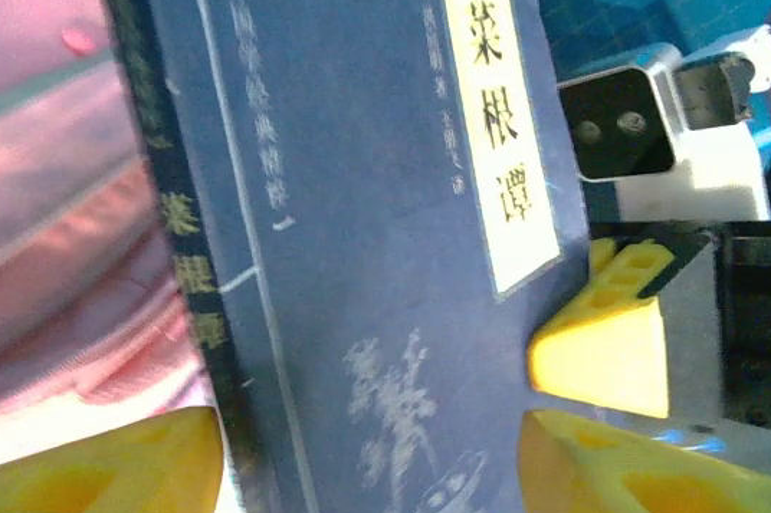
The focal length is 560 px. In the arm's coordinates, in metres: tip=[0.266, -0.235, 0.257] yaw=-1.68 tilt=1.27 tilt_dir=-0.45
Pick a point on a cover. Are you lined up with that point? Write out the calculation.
Cover: pixel (361, 249)
Going straight down, the gripper lands at: (302, 457)
Offset right in the picture ≈ -0.002 m
Offset up in the picture ≈ 0.038 m
Picture right, in the arm's axes = (cos(yaw), sin(yaw)) = (cos(-1.68), sin(-1.68)) = (-0.109, -0.994)
Picture up, in the arm's axes = (-sin(yaw), cos(yaw)) = (0.994, -0.109)
Move = offset right × picture right + offset up × picture up = -0.002 × (-0.109, -0.994) + 0.038 × (0.994, -0.109) = (0.038, -0.002) m
Target = tip + move = (0.266, -0.235) + (0.038, -0.002) = (0.304, -0.237) m
Length of the move = √(0.038² + (-0.002)²) = 0.038 m
Lined up (within 0.02 m)? 0.038 ≥ 0.02, so no
